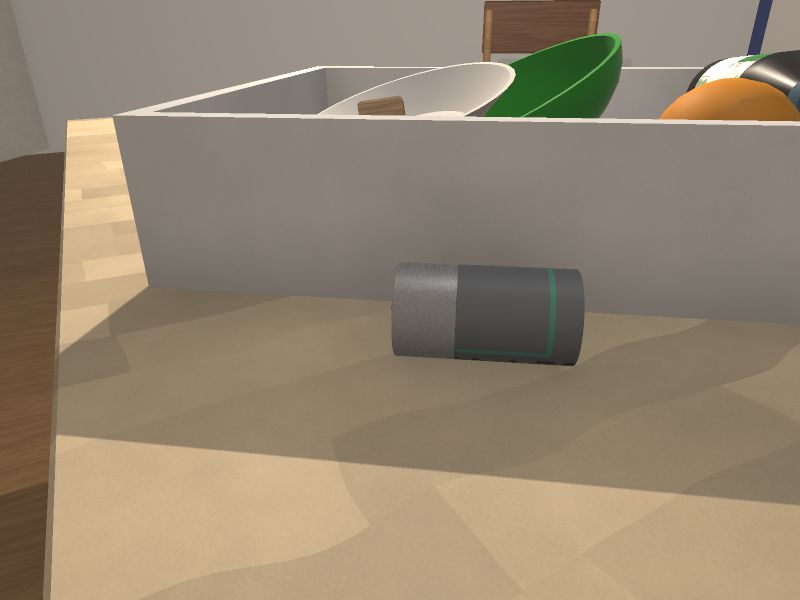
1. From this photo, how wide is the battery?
1.2 inches
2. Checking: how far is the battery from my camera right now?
7.2 inches
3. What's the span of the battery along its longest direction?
2.4 inches
